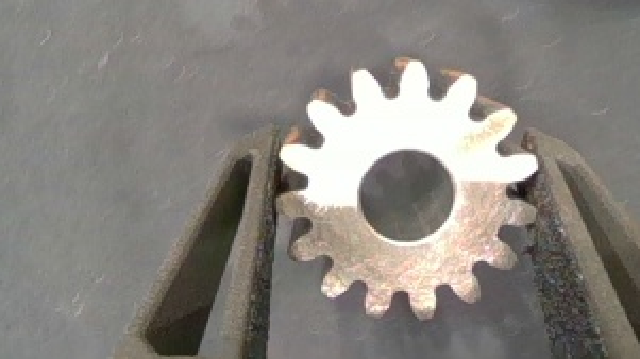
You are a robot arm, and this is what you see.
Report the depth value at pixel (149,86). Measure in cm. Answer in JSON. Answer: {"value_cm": 17}
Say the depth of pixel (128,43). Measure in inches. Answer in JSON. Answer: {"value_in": 7}
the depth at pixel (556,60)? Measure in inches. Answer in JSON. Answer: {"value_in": 7}
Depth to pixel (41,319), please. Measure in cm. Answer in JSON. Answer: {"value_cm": 18}
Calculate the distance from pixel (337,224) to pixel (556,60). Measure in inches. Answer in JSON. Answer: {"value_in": 4}
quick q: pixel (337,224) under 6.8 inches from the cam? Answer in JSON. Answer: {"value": true}
